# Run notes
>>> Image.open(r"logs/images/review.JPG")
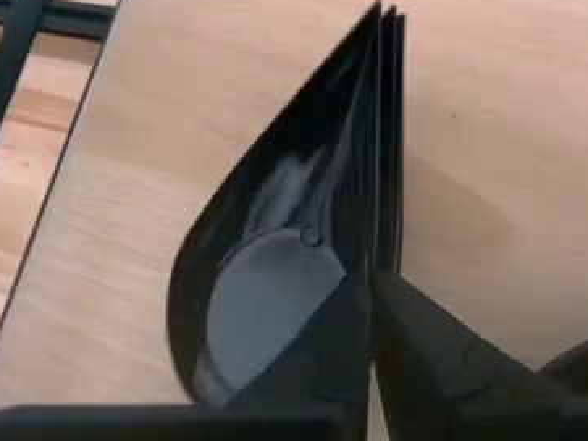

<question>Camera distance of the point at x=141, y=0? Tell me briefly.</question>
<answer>The camera is 178 millimetres from the point at x=141, y=0.</answer>
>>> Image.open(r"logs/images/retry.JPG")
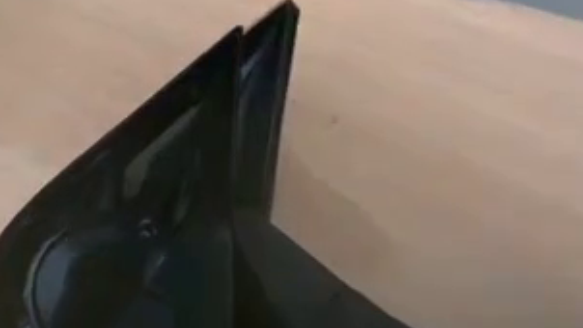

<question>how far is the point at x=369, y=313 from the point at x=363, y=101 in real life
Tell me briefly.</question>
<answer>The distance is about 102 millimetres.</answer>
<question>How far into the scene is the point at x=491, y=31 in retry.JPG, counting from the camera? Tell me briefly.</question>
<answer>It's 170 millimetres away.</answer>
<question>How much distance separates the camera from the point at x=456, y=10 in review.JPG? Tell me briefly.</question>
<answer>Its depth is about 144 millimetres.</answer>
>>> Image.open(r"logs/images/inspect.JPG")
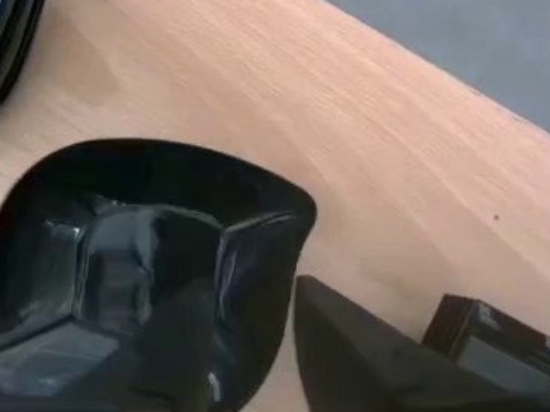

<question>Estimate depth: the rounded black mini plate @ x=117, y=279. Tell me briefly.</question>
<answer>Looks like 136 millimetres.</answer>
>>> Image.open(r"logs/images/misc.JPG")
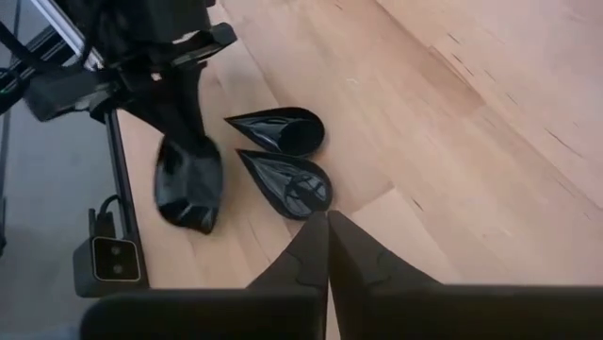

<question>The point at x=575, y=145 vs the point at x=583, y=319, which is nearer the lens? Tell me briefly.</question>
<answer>The point at x=583, y=319 is the nearer one.</answer>
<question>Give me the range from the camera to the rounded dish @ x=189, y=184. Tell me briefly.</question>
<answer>It's roughly 280 millimetres from the lens.</answer>
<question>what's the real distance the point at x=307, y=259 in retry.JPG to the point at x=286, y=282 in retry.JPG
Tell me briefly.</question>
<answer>They're about 9 millimetres apart.</answer>
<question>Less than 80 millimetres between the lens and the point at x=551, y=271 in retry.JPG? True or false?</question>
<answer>false</answer>
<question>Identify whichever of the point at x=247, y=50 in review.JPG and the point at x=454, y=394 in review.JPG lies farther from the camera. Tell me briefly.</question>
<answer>I'd go with the point at x=247, y=50 in review.JPG.</answer>
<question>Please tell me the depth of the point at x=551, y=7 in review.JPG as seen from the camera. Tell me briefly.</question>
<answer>Estimated at 136 millimetres.</answer>
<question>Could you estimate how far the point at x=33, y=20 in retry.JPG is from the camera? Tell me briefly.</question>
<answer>I'd say 177 millimetres.</answer>
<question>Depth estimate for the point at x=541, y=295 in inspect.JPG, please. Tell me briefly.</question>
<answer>It's about 183 millimetres away.</answer>
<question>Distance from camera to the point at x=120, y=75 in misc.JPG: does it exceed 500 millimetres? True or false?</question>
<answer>false</answer>
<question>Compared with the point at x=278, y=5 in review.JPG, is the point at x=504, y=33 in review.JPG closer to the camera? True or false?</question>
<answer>true</answer>
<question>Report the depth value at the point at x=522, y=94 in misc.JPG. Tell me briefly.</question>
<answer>224 millimetres from the camera.</answer>
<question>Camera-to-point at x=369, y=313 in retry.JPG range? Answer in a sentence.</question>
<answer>The camera is 73 millimetres from the point at x=369, y=313 in retry.JPG.</answer>
